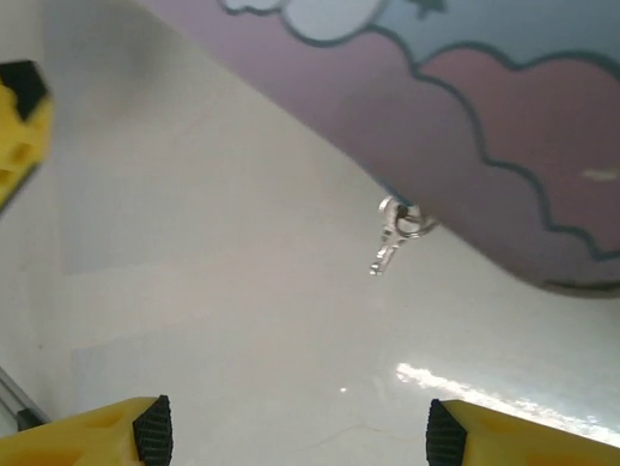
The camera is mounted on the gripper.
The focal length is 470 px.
The spot at (435, 344) or the spot at (296, 73), farther from camera?
Answer:
The spot at (435, 344).
What's the range from the camera to the key at (386, 256)? Roughly is fine. Spell it out.
Answer:
Six inches.
Give me the depth of the spot at (49, 324). Roughly is fine. Spell it out.
Answer:
Fifteen inches.
